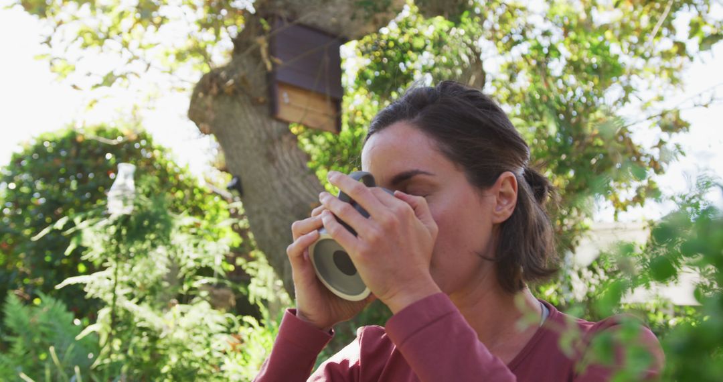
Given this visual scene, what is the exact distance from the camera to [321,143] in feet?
15.9

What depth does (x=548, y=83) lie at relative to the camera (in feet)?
13.2

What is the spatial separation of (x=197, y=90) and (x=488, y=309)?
3.32 meters

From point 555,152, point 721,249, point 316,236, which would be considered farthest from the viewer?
point 555,152

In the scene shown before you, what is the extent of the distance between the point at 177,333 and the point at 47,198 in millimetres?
3674

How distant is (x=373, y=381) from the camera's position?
4.89 ft

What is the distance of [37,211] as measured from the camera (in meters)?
7.01

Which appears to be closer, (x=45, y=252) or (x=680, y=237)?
(x=680, y=237)

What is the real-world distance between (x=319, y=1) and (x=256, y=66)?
629mm

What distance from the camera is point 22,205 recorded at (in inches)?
279

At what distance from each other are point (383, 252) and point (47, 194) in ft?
22.5

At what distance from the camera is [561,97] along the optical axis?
158 inches

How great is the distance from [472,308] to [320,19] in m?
3.33

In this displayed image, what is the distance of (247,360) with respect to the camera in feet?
13.0

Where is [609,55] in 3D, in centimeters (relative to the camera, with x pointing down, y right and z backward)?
(-79, 146, -404)

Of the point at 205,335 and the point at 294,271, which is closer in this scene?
the point at 294,271

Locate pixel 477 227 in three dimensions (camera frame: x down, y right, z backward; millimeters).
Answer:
(73, 232, -1372)

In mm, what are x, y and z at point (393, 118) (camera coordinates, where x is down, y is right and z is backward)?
(-157, 71, -1502)

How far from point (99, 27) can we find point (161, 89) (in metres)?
1.23

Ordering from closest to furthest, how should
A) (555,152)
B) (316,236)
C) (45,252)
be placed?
(316,236), (555,152), (45,252)

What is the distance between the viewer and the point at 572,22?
14.5ft

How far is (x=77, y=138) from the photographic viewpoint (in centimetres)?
726

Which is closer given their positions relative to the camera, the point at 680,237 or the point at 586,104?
the point at 680,237
